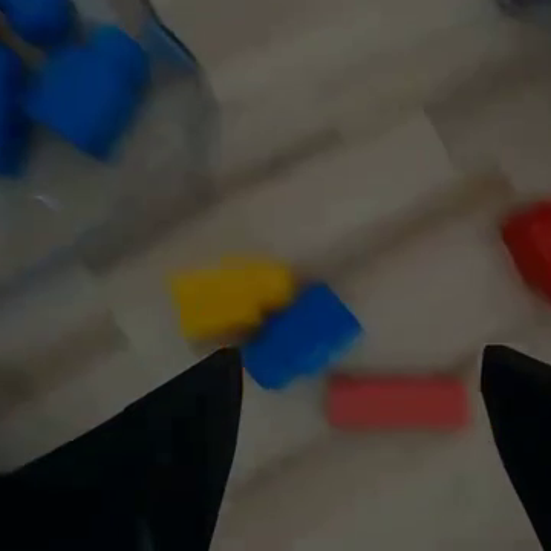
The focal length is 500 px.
Can you tell me which way the gripper should slide sideways to line up with the red block at (374,403)? Format: JSON Answer: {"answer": "right"}
Hey, is the blue block at (303,339) at most 30 centimetres away from the gripper's fingertips if you measure in a straight line? Format: JSON Answer: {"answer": true}
Would going 30 centimetres forward take the gripper's fingertips beyond the red block at (374,403)? Format: JSON Answer: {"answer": true}
